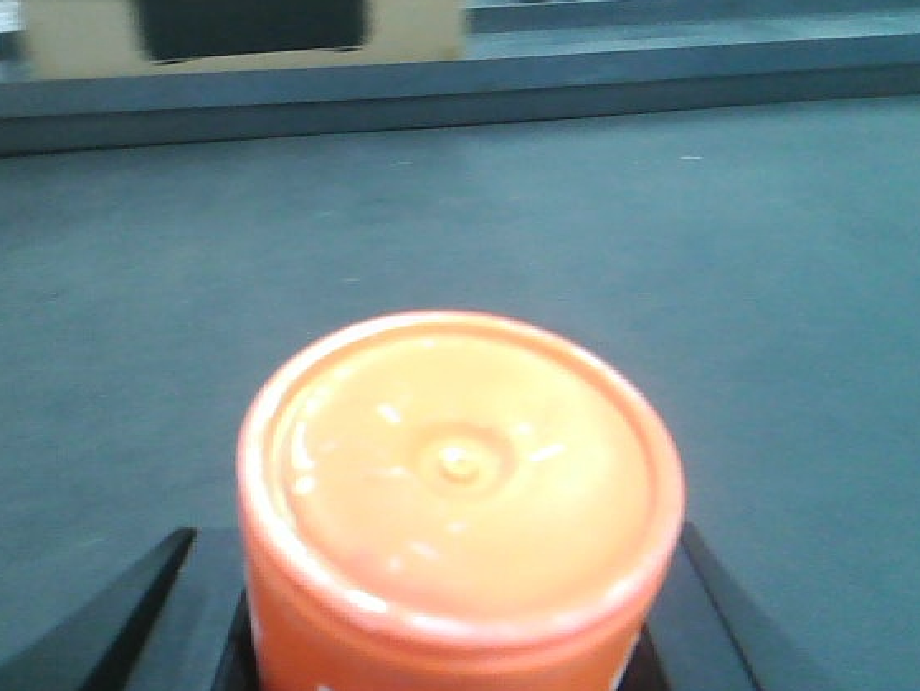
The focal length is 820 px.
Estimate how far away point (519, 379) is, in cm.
10.3
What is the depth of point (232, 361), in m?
0.64
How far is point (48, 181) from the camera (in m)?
0.87
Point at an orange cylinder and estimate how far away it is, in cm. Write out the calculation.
Pixel: (463, 529)
Edge pixels: (245, 544), (676, 544)
Apparent size = 676 − 245 = 431 px
Physical size ≈ 4.5 cm
Distance from the camera = focal length × physical size / apparent size = 820 × 4.5 / 431 = 8.6 cm
